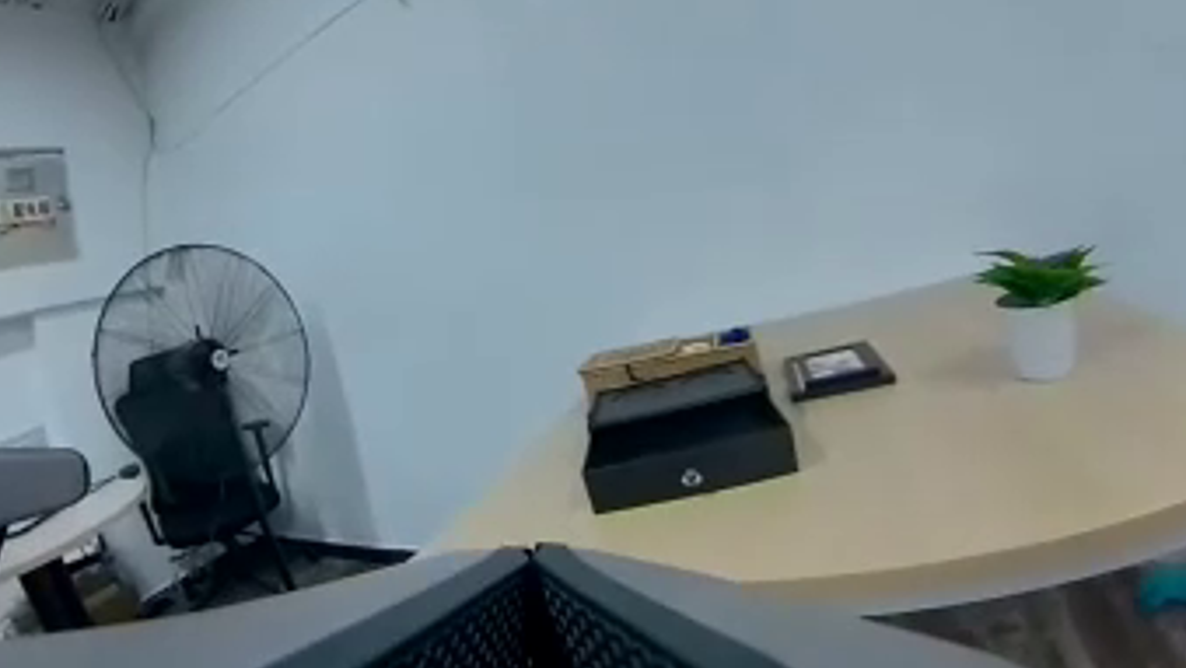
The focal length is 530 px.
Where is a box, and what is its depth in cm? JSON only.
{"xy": [715, 438], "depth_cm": 54.3}
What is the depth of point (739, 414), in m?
0.648
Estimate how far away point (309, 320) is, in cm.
202.1
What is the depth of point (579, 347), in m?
1.524
